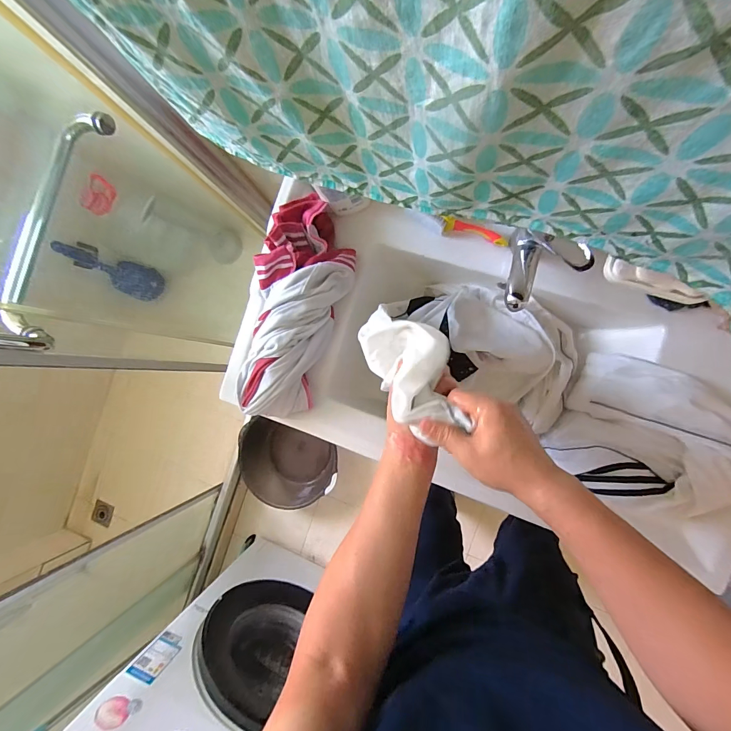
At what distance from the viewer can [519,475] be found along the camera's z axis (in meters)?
0.349

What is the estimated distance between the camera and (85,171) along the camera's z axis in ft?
3.560

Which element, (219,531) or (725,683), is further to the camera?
(219,531)

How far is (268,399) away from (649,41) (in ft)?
1.761

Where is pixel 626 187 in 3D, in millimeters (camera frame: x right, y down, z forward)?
(172, -117, 240)

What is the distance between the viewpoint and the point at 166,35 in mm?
240

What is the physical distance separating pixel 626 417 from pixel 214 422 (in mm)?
1437

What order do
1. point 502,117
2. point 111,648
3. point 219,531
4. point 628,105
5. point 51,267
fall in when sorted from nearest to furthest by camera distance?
point 628,105
point 502,117
point 111,648
point 51,267
point 219,531

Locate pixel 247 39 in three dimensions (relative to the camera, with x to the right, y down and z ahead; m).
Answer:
(-0.074, -0.204, 0.229)

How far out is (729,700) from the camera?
0.258 m

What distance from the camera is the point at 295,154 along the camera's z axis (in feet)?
1.132

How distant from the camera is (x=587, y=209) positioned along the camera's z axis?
0.279 metres

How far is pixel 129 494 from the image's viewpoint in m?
1.574

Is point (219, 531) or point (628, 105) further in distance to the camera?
point (219, 531)

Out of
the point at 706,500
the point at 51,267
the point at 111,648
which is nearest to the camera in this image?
the point at 706,500

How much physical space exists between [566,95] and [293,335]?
1.463 ft

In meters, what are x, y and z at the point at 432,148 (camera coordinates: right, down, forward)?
(0.049, -0.159, 0.266)

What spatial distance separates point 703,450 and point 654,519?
152 mm

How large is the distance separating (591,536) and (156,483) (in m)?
1.686

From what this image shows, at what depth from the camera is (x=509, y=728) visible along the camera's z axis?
0.259 m

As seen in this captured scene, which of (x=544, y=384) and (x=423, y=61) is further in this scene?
(x=544, y=384)

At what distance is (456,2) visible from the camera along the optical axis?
0.535ft

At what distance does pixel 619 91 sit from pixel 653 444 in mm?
522
